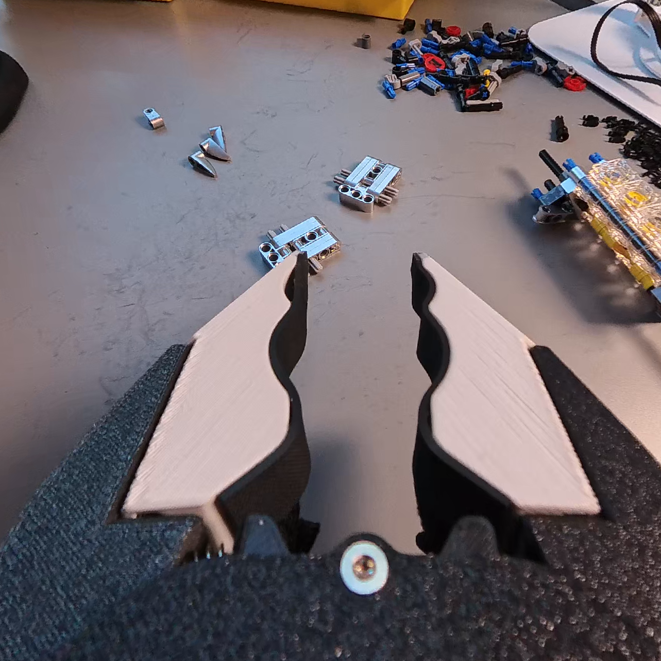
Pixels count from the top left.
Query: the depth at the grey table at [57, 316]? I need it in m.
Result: 0.223 meters
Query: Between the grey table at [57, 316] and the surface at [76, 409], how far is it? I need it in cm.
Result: 5.6 centimeters
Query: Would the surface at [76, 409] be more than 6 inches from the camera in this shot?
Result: yes
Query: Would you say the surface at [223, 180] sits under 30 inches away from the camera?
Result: yes
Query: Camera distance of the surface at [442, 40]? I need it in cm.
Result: 31.9 centimeters
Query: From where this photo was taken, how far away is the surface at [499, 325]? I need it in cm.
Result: 9.8 centimeters
